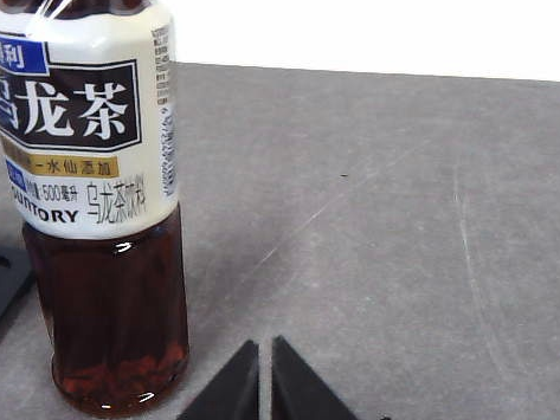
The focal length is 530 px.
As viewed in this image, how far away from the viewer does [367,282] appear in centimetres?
33.5

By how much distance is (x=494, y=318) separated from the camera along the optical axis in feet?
1.032

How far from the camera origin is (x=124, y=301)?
0.207 m

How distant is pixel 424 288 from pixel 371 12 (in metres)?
0.431

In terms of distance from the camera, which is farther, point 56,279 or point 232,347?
point 232,347

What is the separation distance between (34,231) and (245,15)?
1.725ft

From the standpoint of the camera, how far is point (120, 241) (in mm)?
191

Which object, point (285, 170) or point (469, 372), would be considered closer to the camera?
point (469, 372)

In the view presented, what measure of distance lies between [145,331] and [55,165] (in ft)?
0.277

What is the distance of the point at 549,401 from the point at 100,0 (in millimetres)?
266

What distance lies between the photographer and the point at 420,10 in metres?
0.657

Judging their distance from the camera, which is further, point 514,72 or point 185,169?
point 514,72

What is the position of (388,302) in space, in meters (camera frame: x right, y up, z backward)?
(0.065, -0.055, -0.320)

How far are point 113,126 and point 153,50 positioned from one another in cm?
2.7

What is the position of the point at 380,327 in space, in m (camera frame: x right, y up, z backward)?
(0.057, -0.066, -0.301)

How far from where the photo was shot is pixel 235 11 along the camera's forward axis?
0.651 meters

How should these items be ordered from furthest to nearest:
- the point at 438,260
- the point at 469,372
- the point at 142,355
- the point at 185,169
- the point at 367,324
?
1. the point at 185,169
2. the point at 438,260
3. the point at 367,324
4. the point at 469,372
5. the point at 142,355

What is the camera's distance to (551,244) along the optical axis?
0.387 m

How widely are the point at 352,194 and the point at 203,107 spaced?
0.215 meters

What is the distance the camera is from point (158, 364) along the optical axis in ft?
0.773

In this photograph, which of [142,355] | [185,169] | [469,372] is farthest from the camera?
[185,169]

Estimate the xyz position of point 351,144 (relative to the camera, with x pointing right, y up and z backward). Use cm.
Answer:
(6.7, 6.1, -50.6)

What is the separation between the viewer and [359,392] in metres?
0.261
